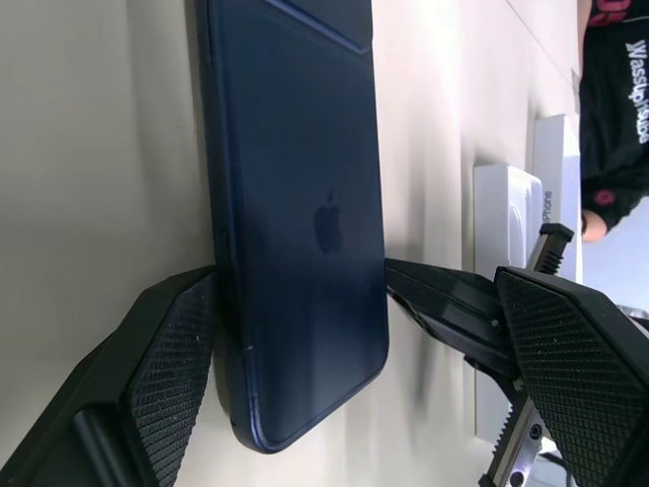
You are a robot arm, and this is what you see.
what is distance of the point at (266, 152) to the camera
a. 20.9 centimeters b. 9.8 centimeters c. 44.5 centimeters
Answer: b
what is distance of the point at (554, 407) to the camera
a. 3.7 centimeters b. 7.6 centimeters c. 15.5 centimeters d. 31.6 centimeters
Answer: b
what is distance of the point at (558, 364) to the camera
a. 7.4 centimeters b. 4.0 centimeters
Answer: a
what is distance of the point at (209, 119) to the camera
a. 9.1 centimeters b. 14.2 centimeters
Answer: a
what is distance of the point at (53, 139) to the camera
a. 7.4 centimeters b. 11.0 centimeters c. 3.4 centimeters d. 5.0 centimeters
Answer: a
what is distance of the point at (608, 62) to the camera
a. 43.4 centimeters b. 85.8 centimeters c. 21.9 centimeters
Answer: b
